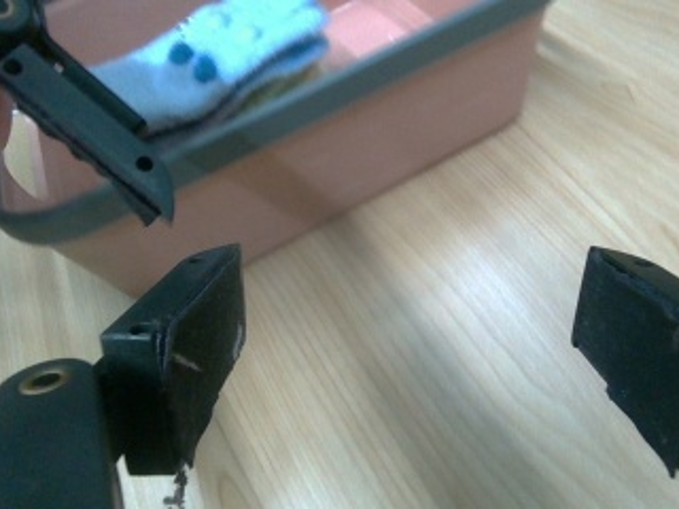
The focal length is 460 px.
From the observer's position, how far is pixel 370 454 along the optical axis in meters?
0.18

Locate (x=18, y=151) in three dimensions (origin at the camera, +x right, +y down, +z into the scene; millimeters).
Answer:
(-209, -67, 311)

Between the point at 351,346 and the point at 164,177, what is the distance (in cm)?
13.5

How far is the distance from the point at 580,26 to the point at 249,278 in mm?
266

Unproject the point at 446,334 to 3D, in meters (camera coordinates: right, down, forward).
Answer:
(0.048, 0.035, 0.203)

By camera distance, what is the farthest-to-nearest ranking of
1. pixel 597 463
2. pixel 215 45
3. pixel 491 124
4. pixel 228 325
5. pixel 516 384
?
pixel 491 124, pixel 215 45, pixel 516 384, pixel 597 463, pixel 228 325

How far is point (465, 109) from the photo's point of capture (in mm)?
227

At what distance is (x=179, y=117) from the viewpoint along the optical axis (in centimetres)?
21.5

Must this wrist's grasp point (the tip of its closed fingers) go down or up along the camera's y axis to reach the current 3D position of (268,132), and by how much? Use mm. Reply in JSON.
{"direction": "up", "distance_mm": 52}

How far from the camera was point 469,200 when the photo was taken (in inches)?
9.38

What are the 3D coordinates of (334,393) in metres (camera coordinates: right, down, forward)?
(-0.002, 0.060, 0.200)

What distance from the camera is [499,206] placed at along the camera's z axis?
0.763 feet

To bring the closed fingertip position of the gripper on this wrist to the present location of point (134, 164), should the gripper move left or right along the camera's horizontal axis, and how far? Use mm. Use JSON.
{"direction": "left", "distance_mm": 55}

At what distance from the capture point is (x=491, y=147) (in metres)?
0.25

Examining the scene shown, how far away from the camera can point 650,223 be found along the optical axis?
210mm

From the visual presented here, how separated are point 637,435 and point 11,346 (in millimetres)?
292

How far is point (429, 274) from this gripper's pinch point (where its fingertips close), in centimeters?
11.3

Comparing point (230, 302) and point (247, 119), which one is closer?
point (230, 302)

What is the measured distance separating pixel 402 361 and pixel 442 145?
4.54 inches

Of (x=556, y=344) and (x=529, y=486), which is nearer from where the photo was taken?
(x=529, y=486)

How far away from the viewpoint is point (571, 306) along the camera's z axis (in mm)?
198

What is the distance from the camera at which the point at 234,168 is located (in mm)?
186

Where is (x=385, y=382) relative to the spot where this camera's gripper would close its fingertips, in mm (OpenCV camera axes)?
(5, 49, 86)

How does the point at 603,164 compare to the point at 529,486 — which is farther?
the point at 603,164

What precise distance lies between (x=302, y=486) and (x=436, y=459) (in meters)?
0.05

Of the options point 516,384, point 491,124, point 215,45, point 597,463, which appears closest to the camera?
point 597,463
